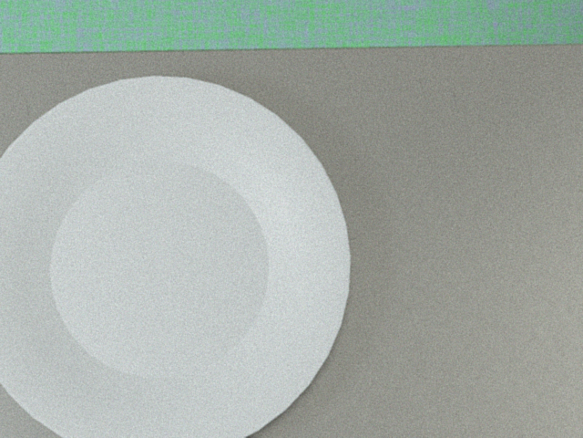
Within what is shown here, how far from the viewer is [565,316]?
1036 mm

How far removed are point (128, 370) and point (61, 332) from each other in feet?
0.173

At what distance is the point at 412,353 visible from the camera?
1.033m

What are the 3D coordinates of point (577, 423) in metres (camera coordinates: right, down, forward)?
(0.192, 0.137, 1.024)

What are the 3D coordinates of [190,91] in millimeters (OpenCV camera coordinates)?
(-69, -87, 1042)

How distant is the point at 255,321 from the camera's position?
3.389 ft

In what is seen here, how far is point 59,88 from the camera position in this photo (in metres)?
1.066

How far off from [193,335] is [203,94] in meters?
0.164

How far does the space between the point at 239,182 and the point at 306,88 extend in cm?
8.2

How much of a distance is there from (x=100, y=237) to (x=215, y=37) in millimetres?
1037

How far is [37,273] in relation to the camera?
1.037 meters

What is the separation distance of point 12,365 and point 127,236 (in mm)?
116

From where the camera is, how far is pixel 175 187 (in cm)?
104.9

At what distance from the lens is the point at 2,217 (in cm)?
103.3

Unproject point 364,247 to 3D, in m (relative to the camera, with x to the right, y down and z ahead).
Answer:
(0.050, 0.020, 1.045)

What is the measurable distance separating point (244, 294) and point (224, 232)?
4.5cm

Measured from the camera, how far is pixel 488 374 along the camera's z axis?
1030 mm

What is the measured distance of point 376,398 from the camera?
102.8 centimetres
